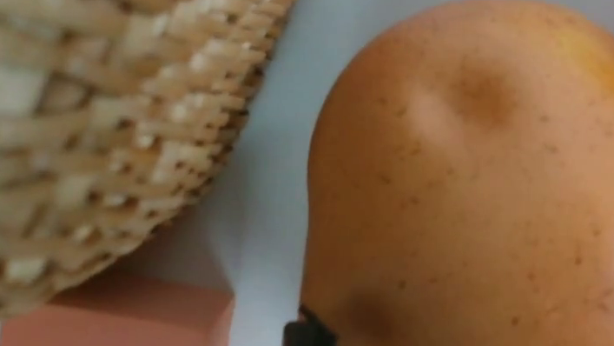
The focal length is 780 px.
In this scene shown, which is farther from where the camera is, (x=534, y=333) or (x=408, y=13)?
(x=408, y=13)

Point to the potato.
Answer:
(521,197)

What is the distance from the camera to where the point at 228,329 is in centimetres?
15.2

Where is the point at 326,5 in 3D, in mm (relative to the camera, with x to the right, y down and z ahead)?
(4, -33, 156)

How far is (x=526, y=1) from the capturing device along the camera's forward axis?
11.7 centimetres

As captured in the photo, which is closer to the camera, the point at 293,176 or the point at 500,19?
the point at 500,19

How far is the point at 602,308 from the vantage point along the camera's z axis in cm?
9.6

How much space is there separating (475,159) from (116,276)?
0.259 feet

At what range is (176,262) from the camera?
0.156 meters

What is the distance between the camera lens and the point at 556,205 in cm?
9.8

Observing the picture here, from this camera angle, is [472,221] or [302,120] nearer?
[472,221]

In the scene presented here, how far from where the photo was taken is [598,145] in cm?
10.0

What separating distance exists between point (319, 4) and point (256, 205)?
0.136ft

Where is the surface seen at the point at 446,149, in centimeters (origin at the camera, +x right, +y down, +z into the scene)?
(1.8, -0.3, 10.2)

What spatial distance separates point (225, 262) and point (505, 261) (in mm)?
71

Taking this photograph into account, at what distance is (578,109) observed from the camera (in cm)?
10.3

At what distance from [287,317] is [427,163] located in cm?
6.4

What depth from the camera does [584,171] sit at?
3.90 inches
